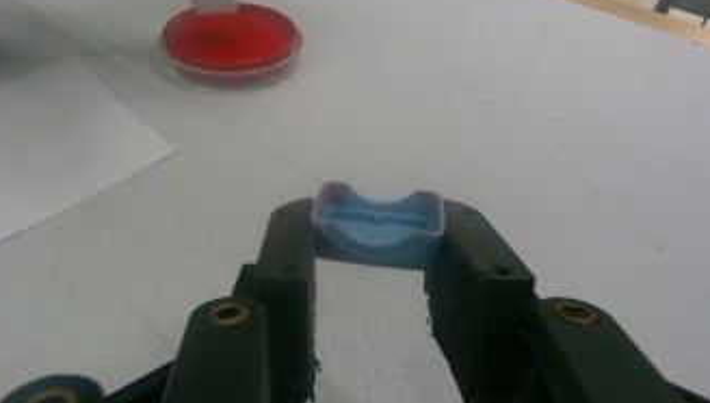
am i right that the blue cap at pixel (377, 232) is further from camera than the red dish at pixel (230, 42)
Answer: No.
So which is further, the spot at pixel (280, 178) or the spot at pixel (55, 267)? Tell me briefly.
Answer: the spot at pixel (280, 178)
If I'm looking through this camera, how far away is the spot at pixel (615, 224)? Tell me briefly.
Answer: Looks like 20.6 centimeters.
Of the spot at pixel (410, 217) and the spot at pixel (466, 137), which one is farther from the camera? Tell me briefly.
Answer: The spot at pixel (466, 137) sits farther back.
